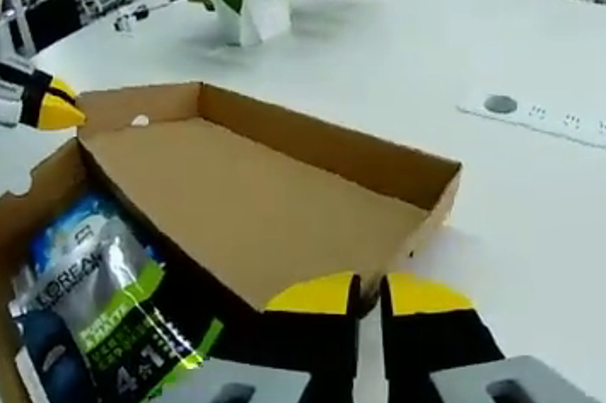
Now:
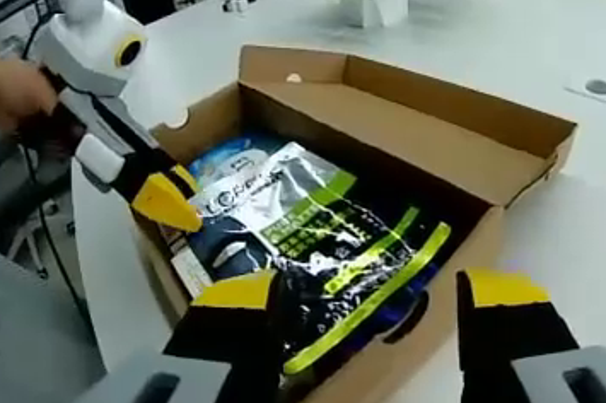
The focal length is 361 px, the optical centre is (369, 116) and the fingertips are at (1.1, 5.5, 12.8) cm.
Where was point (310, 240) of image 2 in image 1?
[118, 351]
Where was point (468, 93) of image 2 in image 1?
[333, 130]
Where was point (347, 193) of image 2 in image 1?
[154, 294]
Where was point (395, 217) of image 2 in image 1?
[197, 333]
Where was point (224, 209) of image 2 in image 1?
[51, 301]
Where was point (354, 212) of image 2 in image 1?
[158, 320]
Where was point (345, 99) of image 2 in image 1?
[195, 143]
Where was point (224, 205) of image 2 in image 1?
[51, 296]
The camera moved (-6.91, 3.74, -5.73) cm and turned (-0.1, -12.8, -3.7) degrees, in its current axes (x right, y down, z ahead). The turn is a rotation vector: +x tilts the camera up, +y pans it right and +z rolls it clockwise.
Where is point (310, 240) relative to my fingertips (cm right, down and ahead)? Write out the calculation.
In image 1: (118, 351)
Lens distortion: too large to triangulate
Depth by eye ≈ 20.0 cm
Right of the camera ≈ -3.4 cm
Down from the camera ≈ 7.2 cm
From the fingertips = (right, down, depth) − fingertips = (-3.4, 7.2, 20.0) − (1.1, 5.5, 12.8) = (-4.5, 1.7, 7.2) cm
Is that point where the fingertips would close? no
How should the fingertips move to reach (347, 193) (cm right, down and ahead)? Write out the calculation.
In image 1: (154, 294)
Lens distortion: too large to triangulate
Depth by eye ≈ 23.0 cm
Right of the camera = (x − centre x) × depth ÷ focal length = (347 − 369) × 23.0 ÷ 361 = -1.4 cm
Down from the camera = (y − centre y) × depth ÷ focal length = (193 − 116) × 23.0 ÷ 361 = 4.9 cm
From the fingertips = (right, down, depth) − fingertips = (-1.4, 4.9, 23.0) − (1.1, 5.5, 12.8) = (-2.5, -0.6, 10.2) cm
Is that point where the fingertips would close? no
